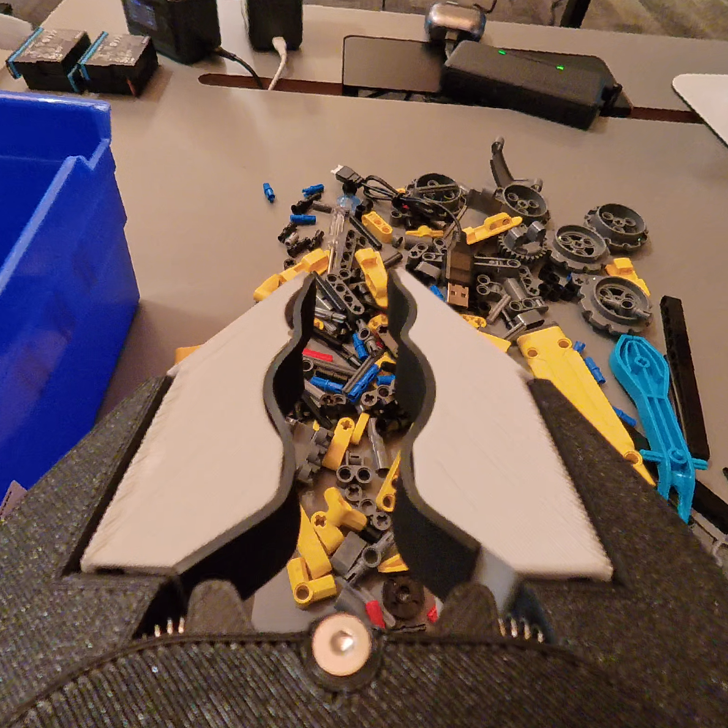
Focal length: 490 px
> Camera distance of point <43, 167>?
19.6 cm
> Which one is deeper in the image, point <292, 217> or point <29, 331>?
Point <292, 217>
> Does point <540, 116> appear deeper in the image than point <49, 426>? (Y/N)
Y
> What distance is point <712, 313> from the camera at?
29.3 cm
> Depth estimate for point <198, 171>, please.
32.0 cm
